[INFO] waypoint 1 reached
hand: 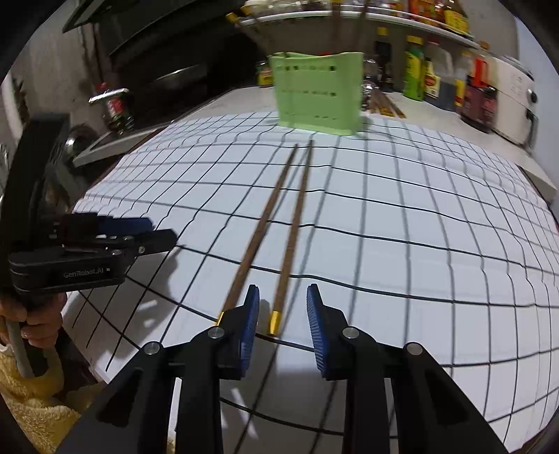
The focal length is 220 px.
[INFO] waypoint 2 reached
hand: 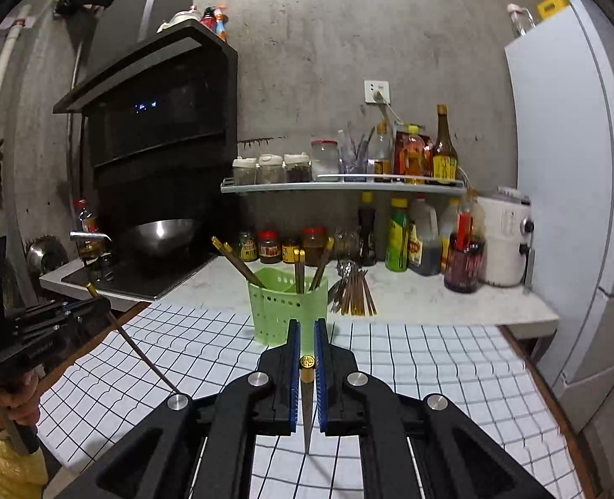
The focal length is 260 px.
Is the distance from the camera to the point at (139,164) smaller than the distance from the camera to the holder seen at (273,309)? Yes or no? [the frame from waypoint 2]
no

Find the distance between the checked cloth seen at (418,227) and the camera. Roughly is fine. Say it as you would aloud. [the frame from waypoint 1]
sixteen centimetres

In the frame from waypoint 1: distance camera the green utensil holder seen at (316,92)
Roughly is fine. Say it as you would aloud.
twenty-six centimetres

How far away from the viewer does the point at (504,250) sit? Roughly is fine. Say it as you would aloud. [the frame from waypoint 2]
sixty-two centimetres

